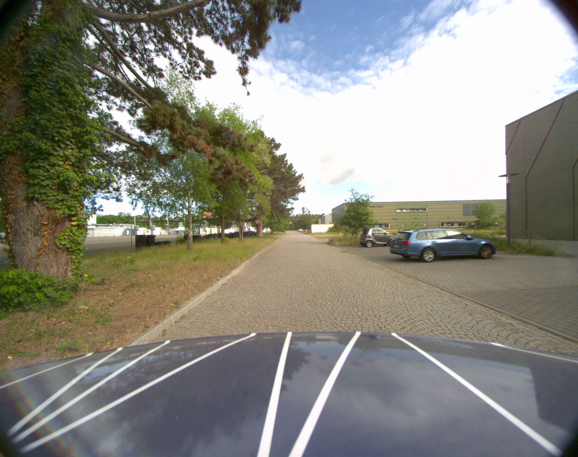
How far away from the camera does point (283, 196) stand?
906 inches

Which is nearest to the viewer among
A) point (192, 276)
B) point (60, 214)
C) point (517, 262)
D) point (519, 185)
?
point (60, 214)

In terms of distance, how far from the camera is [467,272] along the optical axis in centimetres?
740

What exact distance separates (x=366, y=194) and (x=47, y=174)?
65.2ft

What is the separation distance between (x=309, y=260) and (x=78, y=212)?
8637 mm

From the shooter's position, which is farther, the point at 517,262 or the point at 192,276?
the point at 517,262

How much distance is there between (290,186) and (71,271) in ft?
70.7

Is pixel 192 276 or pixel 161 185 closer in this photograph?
pixel 192 276

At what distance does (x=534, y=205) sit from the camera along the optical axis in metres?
15.8

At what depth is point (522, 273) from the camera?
6937 mm

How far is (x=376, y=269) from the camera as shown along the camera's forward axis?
8.70 m

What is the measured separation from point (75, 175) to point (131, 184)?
6038 mm

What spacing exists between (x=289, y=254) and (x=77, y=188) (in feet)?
35.8

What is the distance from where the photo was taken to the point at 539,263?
815cm

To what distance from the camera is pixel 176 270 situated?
6.96m

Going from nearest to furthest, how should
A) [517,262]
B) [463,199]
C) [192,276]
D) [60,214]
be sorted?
[60,214]
[192,276]
[517,262]
[463,199]

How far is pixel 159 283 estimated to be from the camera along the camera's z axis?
5182mm

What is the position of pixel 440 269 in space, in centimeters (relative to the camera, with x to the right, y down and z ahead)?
(604, 153, 815)

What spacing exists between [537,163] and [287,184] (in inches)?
851

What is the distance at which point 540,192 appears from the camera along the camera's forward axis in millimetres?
15408

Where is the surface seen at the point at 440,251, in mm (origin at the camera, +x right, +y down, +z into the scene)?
(6599, 898, 8908)

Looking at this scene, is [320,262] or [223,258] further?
[320,262]

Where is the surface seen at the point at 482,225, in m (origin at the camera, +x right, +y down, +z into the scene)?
(51.81, -1.34, 54.54)
